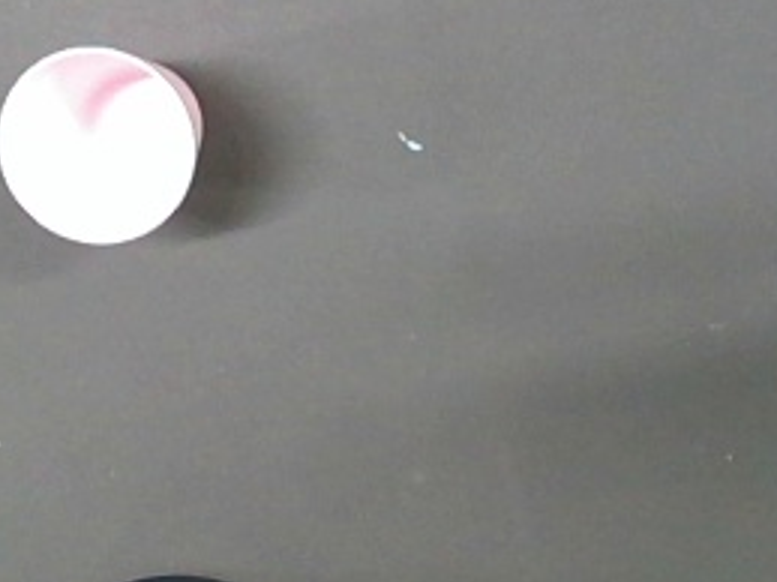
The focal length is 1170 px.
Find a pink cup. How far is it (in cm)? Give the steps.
Pixel: (97, 142)
Edge pixels: (100, 49), (100, 244)
Span in pixels = 244 - 49 = 195 px
Real span ≈ 7.6 cm
Distance = focal length * real span / span in pixels = 1170 * 7.6 / 195 = 45.6 cm
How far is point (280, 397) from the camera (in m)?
0.551
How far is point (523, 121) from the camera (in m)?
0.521
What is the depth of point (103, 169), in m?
0.466
